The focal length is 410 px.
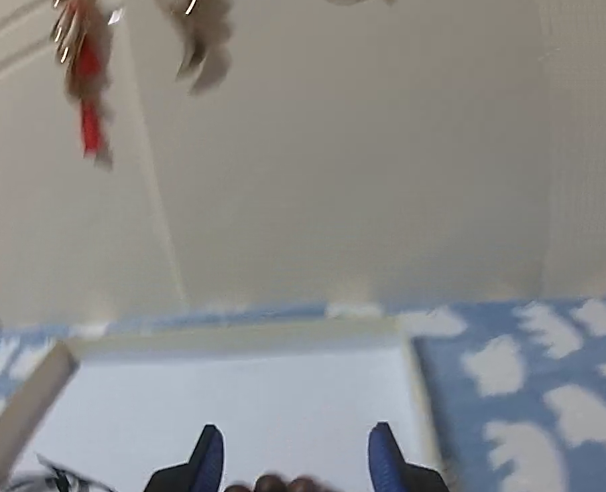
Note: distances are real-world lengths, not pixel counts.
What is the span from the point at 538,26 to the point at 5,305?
2.375 feet

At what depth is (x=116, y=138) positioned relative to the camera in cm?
38.3

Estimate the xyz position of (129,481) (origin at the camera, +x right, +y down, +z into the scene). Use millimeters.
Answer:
(-118, 154, 225)

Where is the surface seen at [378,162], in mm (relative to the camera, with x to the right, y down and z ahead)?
(70, -80, 379)

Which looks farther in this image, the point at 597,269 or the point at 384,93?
the point at 597,269

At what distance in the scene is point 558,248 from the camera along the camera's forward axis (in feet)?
1.306

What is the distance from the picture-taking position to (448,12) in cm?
32.9

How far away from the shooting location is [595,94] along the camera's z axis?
1.105 feet

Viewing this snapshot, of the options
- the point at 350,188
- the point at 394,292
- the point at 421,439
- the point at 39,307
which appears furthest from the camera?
the point at 39,307

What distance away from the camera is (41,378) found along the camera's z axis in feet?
1.031

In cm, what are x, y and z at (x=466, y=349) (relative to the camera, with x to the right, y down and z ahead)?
(14.0, 8.3, 32.2)

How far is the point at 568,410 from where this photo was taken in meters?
0.235

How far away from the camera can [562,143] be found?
1.184 feet

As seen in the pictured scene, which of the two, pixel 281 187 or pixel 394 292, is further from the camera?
pixel 394 292

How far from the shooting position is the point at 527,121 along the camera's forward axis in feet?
1.175

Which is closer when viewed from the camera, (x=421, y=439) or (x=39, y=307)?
(x=421, y=439)

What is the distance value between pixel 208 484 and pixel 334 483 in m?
0.160

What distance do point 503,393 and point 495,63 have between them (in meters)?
0.301

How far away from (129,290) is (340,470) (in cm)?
32.1

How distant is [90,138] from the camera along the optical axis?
0.379 meters

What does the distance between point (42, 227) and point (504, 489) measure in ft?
1.691

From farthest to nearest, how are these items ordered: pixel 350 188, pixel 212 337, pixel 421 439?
pixel 350 188
pixel 212 337
pixel 421 439

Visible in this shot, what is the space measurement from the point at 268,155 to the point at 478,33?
23.9cm
